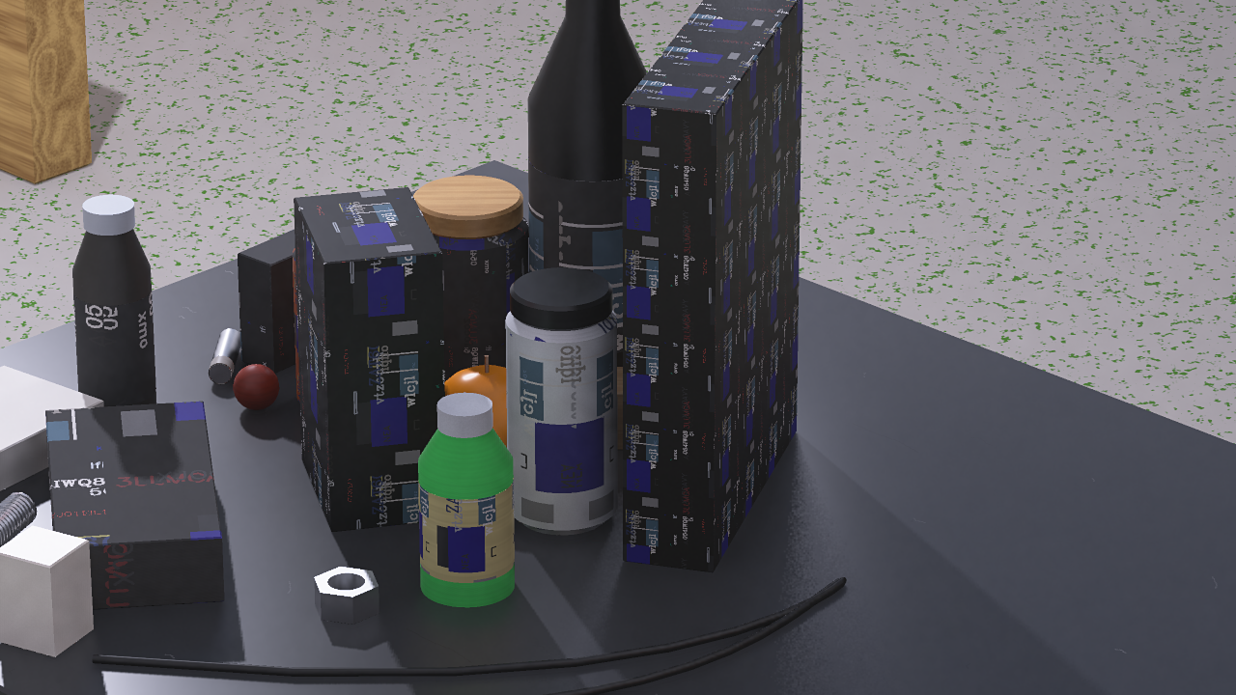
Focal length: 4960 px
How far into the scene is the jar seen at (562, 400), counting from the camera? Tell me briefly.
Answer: The jar seen at (562, 400) sits about 274 cm away.
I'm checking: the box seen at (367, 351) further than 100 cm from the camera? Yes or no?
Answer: Yes
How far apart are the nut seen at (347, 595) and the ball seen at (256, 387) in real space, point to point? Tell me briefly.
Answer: Roughly 27 cm in a straight line.
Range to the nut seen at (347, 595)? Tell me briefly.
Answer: 268 cm.
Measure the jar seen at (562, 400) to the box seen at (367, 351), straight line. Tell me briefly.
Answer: 11 cm or so.
